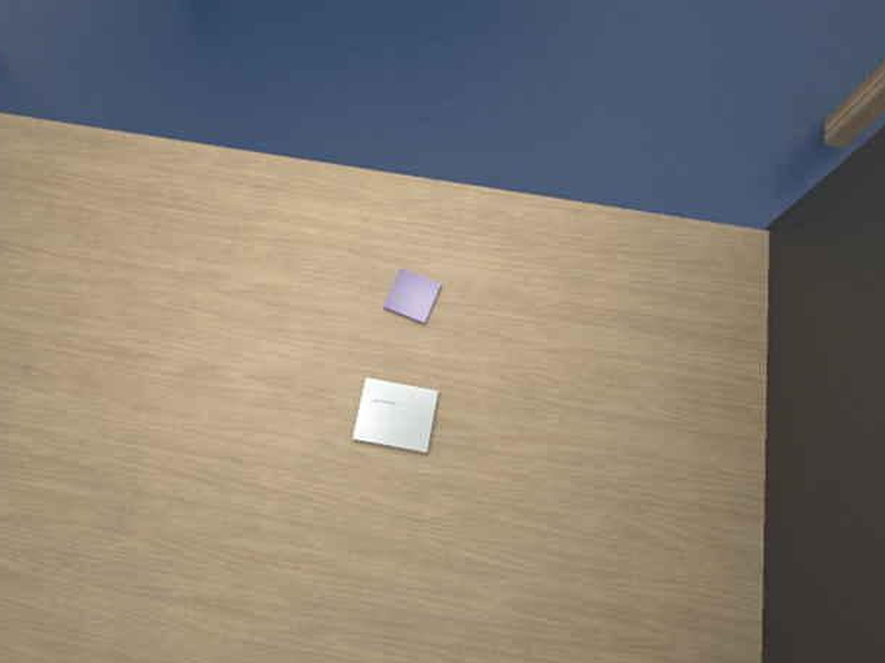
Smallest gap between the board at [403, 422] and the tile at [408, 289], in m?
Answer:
0.101 m
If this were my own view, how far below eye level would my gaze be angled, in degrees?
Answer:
74°
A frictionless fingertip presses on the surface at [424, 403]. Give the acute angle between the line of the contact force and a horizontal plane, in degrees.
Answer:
90°
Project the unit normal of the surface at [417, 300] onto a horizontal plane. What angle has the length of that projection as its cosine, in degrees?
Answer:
90°
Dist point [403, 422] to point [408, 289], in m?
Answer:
0.208 m
